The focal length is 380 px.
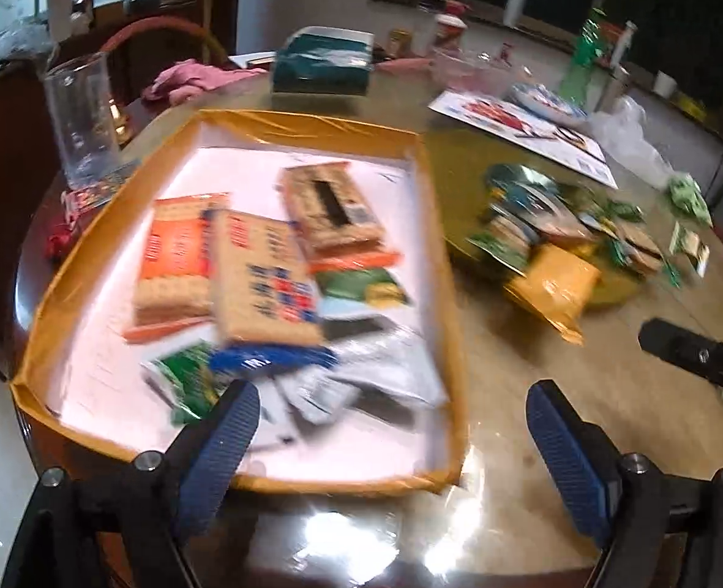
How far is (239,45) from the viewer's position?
59.24 inches

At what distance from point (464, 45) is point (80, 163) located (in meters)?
1.597

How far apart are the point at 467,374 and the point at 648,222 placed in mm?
444

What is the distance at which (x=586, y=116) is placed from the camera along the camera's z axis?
63.2 cm

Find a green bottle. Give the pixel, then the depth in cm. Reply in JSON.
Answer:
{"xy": [586, 59], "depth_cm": 66.2}

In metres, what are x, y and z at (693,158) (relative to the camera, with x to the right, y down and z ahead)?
(1.563, -0.644, 1.178)

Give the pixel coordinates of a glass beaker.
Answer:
(81, 120)

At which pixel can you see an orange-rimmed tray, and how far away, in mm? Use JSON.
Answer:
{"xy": [439, 263], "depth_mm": 220}

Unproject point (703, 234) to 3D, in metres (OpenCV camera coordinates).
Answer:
(0.629, -0.108, 0.478)

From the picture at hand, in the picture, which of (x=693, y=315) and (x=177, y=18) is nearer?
(x=693, y=315)

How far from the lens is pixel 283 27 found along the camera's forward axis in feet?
4.968

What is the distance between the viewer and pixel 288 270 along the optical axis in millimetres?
218

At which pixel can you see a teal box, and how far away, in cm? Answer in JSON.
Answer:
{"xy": [322, 65], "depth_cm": 45.3}

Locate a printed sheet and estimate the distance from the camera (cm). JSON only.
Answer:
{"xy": [518, 126], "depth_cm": 53.5}

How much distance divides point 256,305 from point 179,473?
0.121 metres

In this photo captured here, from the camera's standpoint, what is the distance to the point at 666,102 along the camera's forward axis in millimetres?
1094

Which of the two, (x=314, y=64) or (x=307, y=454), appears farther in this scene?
(x=314, y=64)

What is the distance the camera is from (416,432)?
18.6cm

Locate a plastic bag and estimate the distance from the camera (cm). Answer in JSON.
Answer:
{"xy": [629, 138], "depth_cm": 51.2}

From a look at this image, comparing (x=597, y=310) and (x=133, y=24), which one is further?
(x=133, y=24)

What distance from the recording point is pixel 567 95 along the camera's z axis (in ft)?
2.493

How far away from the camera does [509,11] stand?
3.834ft

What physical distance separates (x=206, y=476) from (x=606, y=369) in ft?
1.024
